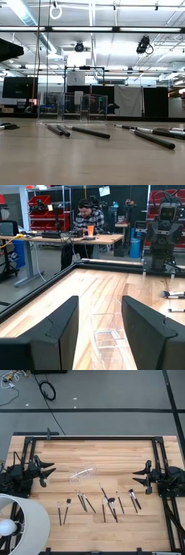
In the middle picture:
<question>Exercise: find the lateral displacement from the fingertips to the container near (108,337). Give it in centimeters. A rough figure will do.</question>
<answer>4 cm to the right</answer>
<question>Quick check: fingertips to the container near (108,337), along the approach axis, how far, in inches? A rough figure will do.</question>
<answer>8 in</answer>
